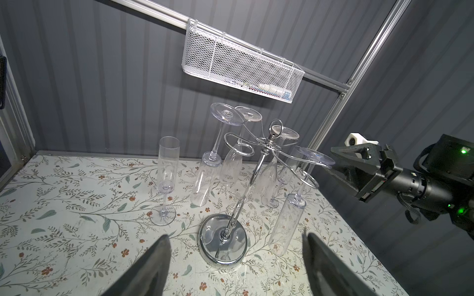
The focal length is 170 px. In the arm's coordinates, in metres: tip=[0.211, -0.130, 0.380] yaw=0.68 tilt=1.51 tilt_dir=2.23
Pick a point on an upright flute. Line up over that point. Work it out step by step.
Upright flute: at (166, 179)
Going straight down, the gripper lands: below the picture
Error right in the picture ≈ -0.106 m
Error up in the picture ≈ 0.258 m
Picture right, in the arm's axes = (cos(yaw), sin(yaw)) = (cos(0.68), sin(0.68)) = (0.778, 0.629)
Picture up, in the arm's axes = (-sin(yaw), cos(yaw)) = (-0.629, 0.778)
Move = error right * picture right + error up * picture up = -0.106 * (0.778, 0.629) + 0.258 * (-0.629, 0.778) = (-0.245, 0.134) m
Goal = tip + move = (0.211, -0.130) + (-0.245, 0.134) = (-0.034, 0.004) m
Length of the move = sqrt((-0.245)^2 + 0.134^2) = 0.279 m
Lined up already (within 0.02 m)? 0.279 >= 0.02, so no
